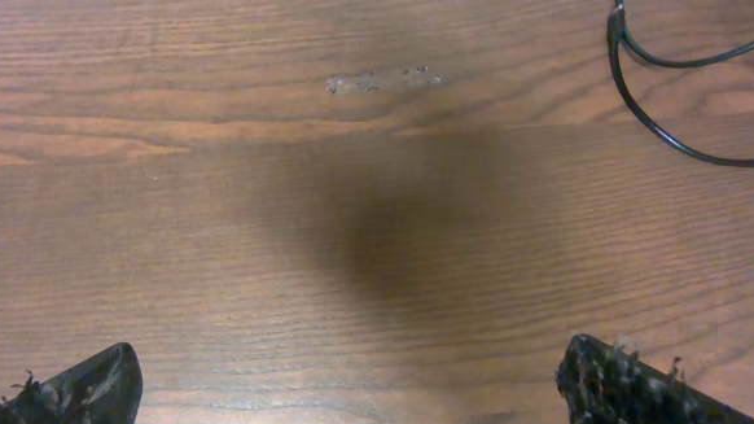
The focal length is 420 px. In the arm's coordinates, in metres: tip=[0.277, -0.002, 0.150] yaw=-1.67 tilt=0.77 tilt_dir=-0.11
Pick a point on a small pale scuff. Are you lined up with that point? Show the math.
Small pale scuff: at (377, 81)
Spot straight below the gripper: (339, 383)
Error right in the picture ≈ 0.025 m
Error up in the picture ≈ 0.204 m
Picture right, in the arm's axes = (cos(yaw), sin(yaw)) = (cos(-1.67), sin(-1.67)) = (-0.099, -0.995)
Picture up, in the arm's axes = (-sin(yaw), cos(yaw)) = (0.995, -0.099)
Move = error right · picture right + error up · picture up = 0.025 · (-0.099, -0.995) + 0.204 · (0.995, -0.099) = (0.201, -0.045) m
New position = tip + move = (0.277, -0.002) + (0.201, -0.045) = (0.478, -0.047) m
Length of the move = √(0.201² + (-0.045)²) = 0.206 m
Lined up (within 0.02 m)? 0.206 ≥ 0.02, so no
